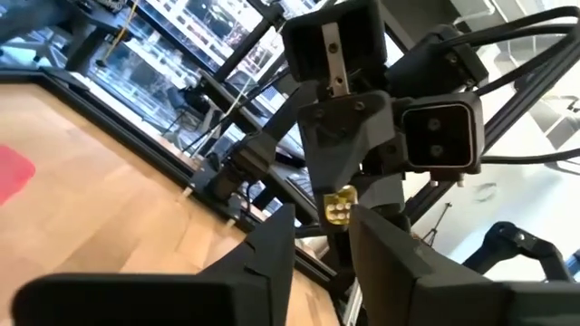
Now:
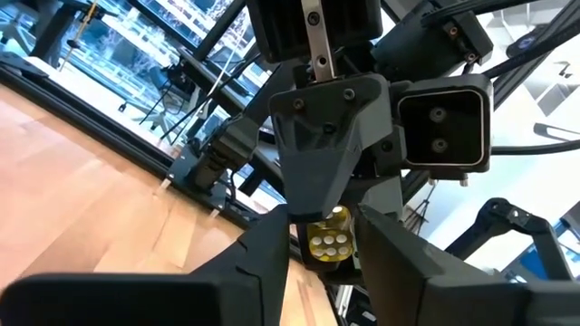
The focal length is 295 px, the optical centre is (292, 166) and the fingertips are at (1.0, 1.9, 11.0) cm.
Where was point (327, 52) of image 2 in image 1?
[343, 74]
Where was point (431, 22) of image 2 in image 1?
[435, 51]
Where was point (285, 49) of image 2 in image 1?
[310, 71]
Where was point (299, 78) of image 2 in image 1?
[320, 94]
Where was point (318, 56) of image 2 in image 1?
[336, 77]
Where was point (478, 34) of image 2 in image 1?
[474, 63]
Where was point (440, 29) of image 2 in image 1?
[443, 58]
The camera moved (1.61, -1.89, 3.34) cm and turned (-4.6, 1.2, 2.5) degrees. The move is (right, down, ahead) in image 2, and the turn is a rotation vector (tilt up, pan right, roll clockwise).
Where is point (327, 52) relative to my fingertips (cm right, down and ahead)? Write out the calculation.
In image 1: (343, 74)
Lens distortion: small
Corrected for the turn = (343, 74) rotated by (4.6, -1.2, -2.5) degrees = (333, 46)
Disparity in x = 333 - 327 = 6 px, too small to triangulate
Estimated depth: about 15.5 cm
Right of the camera = (x - centre x) * depth / focal length = (327 - 292) * 15.5 / 295 = 1.8 cm
Down from the camera = (y - centre y) * depth / focal length = (52 - 166) * 15.5 / 295 = -6.0 cm
From the fingertips = (right, down, depth) - fingertips = (1.8, -6.0, 15.5) - (1.0, 1.9, 11.0) = (0.8, -7.9, 4.5) cm
Between the fingers? no
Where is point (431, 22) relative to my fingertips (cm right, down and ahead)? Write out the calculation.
In image 1: (435, 51)
Lens distortion: small
Corrected for the turn = (435, 51) rotated by (4.6, -1.2, -2.5) degrees = (427, 18)
Disparity in x = 427 - 431 = -4 px, too small to triangulate
Estimated depth: about 21.7 cm
Right of the camera: about 10.4 cm
Down from the camera: about -10.8 cm
From the fingertips = (right, down, depth) - fingertips = (10.4, -10.8, 21.7) - (1.0, 1.9, 11.0) = (9.4, -12.7, 10.7) cm
Between the fingers? no
